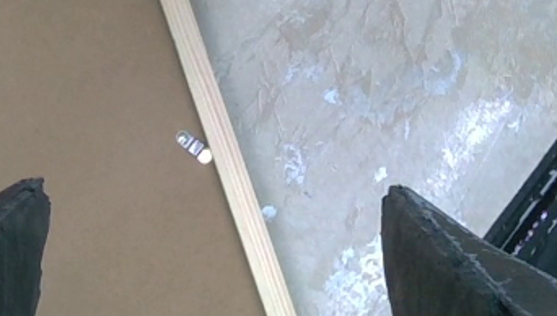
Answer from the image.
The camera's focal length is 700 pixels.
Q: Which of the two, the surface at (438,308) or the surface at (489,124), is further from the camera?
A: Of the pair the surface at (438,308) and the surface at (489,124), the one farther out is the surface at (489,124).
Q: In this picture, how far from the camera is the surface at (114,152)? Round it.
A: From the lens, the surface at (114,152) is about 15 inches away.
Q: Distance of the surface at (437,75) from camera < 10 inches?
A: No.
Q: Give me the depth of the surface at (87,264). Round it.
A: In camera coordinates, the surface at (87,264) has a depth of 15 inches.
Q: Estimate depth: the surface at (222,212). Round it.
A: The camera sees the surface at (222,212) at a depth of 15 inches.
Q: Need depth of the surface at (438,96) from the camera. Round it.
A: In this image, the depth of the surface at (438,96) is roughly 17 inches.
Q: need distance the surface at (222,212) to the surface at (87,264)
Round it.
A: The distance separating the surface at (222,212) and the surface at (87,264) is roughly 3 inches.
